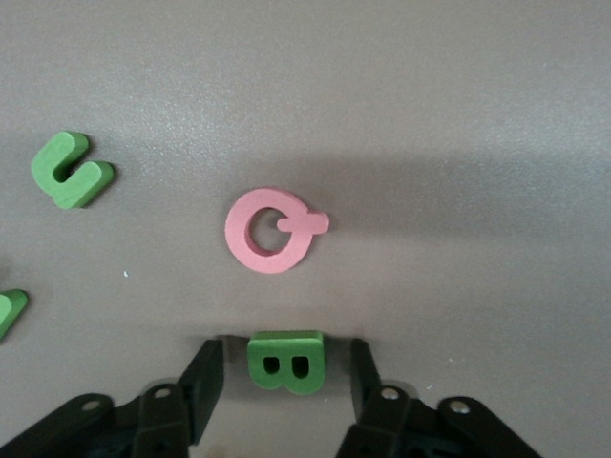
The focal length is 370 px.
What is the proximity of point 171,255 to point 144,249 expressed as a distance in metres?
0.011

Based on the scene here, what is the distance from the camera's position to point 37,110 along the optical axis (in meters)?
0.143

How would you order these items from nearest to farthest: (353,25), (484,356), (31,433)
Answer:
(31,433) → (353,25) → (484,356)

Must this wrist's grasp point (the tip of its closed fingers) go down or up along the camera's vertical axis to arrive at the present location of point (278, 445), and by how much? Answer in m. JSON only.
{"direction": "down", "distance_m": 0.034}

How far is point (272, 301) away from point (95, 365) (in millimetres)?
86

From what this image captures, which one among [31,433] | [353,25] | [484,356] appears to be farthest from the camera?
[484,356]

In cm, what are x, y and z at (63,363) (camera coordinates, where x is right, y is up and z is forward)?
(-10.9, -5.8, 16.3)

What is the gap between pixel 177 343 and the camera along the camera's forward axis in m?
0.159

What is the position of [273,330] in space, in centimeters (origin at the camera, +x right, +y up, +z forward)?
(-1.5, -4.1, 15.5)

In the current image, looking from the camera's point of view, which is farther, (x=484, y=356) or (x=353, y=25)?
(x=484, y=356)

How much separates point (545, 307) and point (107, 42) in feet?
0.652

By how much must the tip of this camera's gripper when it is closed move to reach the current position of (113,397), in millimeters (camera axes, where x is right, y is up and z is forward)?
(-78, -12, 1)

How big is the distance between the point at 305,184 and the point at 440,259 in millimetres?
61

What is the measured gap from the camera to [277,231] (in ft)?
0.481

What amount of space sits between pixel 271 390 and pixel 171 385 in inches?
2.16

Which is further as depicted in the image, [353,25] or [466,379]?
[466,379]

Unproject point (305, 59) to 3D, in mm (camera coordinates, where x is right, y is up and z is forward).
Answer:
(-1, 63, 135)

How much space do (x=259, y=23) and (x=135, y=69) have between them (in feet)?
0.163

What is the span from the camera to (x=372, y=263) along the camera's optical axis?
148 mm

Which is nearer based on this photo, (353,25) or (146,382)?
(353,25)

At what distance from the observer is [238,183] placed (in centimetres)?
14.4

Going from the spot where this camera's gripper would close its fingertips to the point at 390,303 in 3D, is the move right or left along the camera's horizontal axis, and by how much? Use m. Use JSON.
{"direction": "right", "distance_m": 0.044}

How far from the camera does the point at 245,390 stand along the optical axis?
16.1cm

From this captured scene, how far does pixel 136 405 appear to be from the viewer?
115 millimetres

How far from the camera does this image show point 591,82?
0.432 feet

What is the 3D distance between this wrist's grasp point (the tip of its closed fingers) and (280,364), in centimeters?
1.7

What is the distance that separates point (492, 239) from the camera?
144 millimetres
